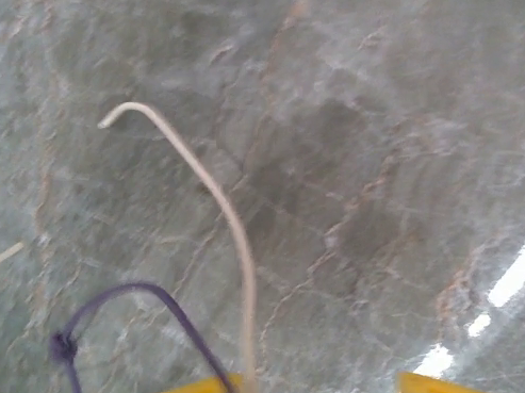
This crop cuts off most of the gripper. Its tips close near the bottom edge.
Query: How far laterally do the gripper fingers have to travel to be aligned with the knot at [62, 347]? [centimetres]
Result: Left by 8.4 centimetres.
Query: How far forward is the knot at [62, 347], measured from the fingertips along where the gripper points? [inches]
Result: 1.4 inches.
